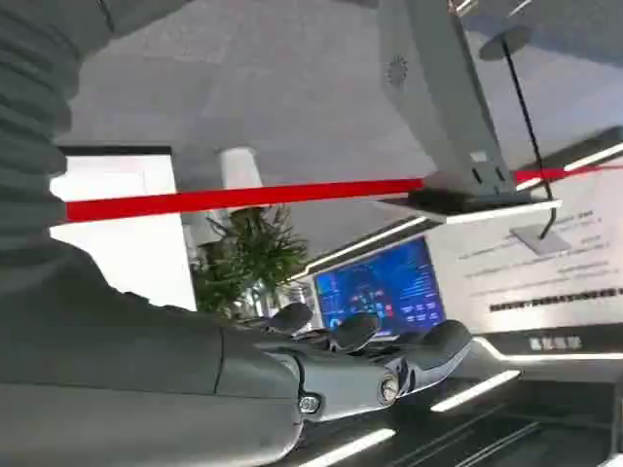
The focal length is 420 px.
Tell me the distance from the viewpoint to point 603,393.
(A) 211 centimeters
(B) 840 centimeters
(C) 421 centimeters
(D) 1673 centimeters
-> (C)
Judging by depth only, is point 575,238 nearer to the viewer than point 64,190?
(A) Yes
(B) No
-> (B)
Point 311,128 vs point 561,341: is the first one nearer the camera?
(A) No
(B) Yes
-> (B)
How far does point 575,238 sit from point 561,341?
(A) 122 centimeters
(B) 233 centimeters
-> (A)
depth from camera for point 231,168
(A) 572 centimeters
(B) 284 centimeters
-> (B)
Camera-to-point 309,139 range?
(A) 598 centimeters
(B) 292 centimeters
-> (B)
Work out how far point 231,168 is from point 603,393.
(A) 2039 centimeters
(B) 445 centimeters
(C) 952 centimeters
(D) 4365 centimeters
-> (B)
